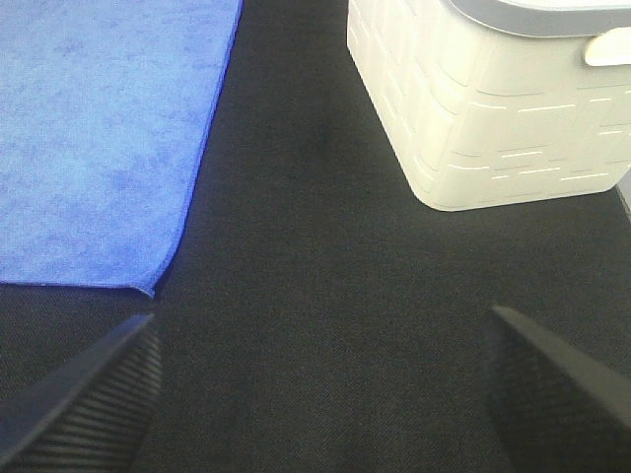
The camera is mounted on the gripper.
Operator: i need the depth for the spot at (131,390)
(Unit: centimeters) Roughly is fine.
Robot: It's about 10 cm away.
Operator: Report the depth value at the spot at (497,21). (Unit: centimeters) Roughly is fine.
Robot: It's about 30 cm away.
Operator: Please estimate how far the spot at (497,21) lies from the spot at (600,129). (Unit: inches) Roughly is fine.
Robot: The distance is about 6 in.
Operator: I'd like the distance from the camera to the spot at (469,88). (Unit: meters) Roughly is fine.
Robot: 0.34 m from the camera.
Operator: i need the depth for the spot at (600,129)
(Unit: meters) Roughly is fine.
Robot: The depth is 0.39 m.
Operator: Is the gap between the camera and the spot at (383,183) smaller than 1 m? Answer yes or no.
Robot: Yes
